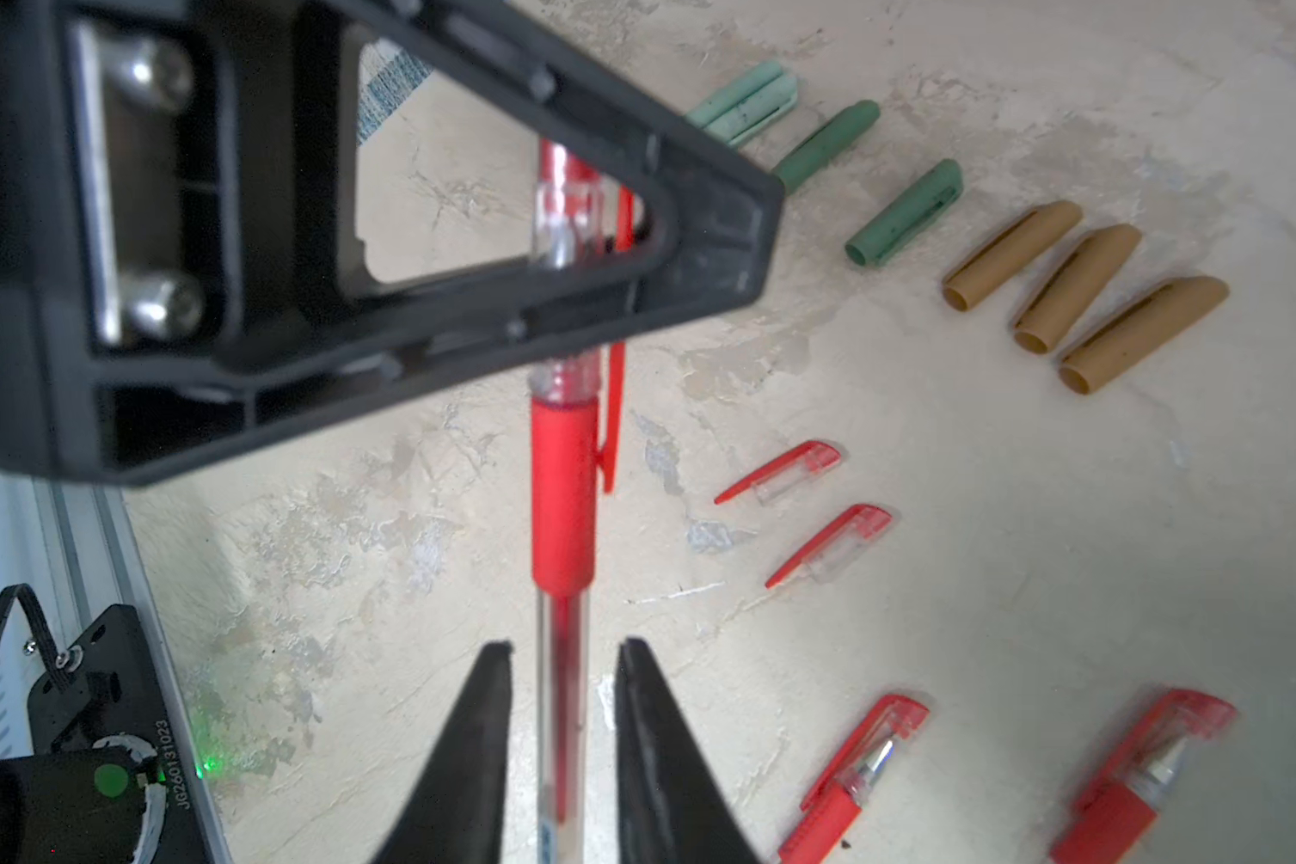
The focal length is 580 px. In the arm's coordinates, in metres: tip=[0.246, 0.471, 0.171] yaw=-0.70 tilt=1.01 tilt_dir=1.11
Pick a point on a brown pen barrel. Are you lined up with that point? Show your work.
Brown pen barrel: pixel (1171, 308)
Where the gripper would land if it went straight down: (557, 681)
Error right in the picture ~ 0.183 m
Error up in the picture ~ 0.110 m
Picture right, in the arm's axes = (cos(yaw), sin(yaw)) = (cos(-0.70), sin(-0.70)) = (0.765, -0.644)
Picture up, in the arm's axes = (-sin(yaw), cos(yaw)) = (0.644, 0.765)
Move = error right * picture right + error up * picture up = 0.183 * (0.765, -0.644) + 0.110 * (0.644, 0.765) = (0.211, -0.034) m
Goal = tip + move = (0.246, 0.471) + (0.211, -0.034) = (0.457, 0.437) m
Length of the move = sqrt(0.211**2 + (-0.034)**2) = 0.214 m
Lined up (within 0.02 m)? 0.214 >= 0.02, so no
